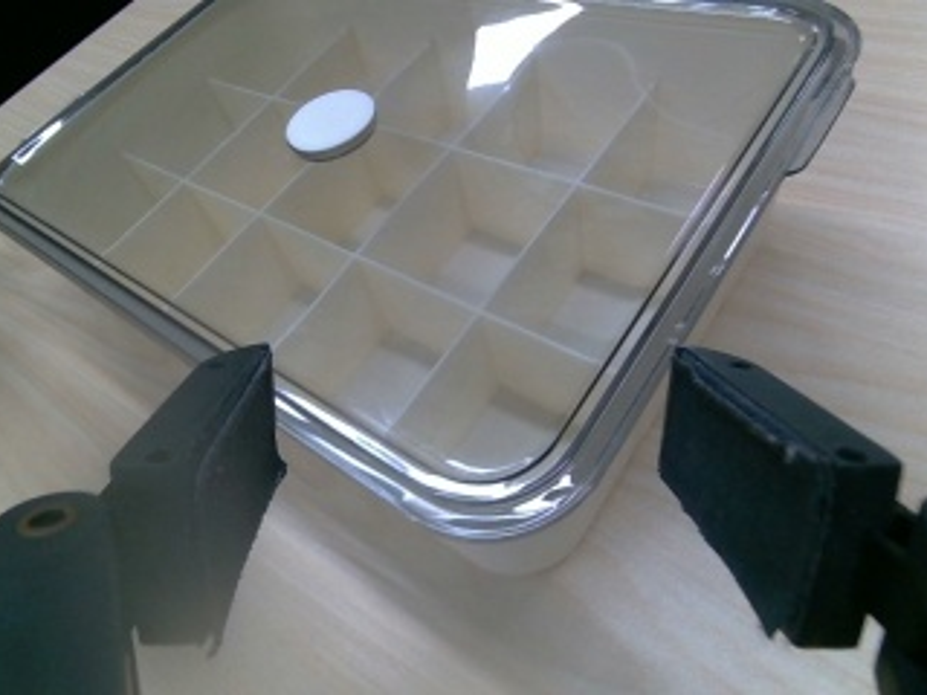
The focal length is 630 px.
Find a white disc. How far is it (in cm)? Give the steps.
Position in the image: (328, 123)
Endpoints: (289, 146), (375, 103)
Size in the image = √((375 - 289)² + (146 - 103)²) = 96 px
Actual size ≈ 3.5 cm
Distance = focal length × actual size / size in the image = 630 × 3.5 / 96 = 23.0 cm
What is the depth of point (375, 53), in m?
0.33
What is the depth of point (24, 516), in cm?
6.5
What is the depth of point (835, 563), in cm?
6.8
